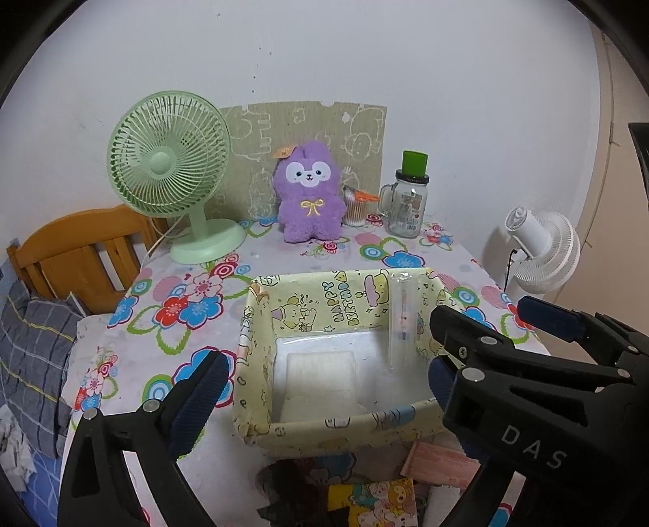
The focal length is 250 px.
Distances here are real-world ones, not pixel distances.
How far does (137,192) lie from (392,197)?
1.582ft

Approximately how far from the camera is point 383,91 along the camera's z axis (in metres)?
0.438

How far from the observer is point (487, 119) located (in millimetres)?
479

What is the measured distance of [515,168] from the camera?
576 millimetres

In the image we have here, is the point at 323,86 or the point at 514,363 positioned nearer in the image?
the point at 514,363

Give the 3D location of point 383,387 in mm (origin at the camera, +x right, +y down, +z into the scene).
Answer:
(60, 111, 244)

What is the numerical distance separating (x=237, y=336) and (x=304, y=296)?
12.1cm

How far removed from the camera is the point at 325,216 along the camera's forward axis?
0.472m

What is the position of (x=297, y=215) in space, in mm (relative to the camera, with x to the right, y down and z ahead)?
(-56, -131, 464)

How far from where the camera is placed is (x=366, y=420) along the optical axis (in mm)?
133

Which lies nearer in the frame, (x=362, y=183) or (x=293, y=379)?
(x=293, y=379)

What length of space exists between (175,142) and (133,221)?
35.7 cm

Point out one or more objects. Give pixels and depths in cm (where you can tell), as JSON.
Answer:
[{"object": "purple plush toy", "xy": [310, 195], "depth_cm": 46.0}, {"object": "green desk fan", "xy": [169, 170], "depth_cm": 28.4}, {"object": "white folded pack", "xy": [321, 376], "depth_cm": 22.8}, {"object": "white fan", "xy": [540, 251], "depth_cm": 54.7}, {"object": "wooden chair", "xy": [81, 251]}, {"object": "yellow cartoon-print fabric box", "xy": [300, 312], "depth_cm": 26.4}]

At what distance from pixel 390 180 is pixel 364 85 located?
0.826 ft

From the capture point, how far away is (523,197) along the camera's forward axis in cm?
64.5

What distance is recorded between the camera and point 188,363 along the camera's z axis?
0.264 meters

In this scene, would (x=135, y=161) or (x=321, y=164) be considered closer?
(x=135, y=161)

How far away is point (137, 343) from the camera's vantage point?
27.7 centimetres
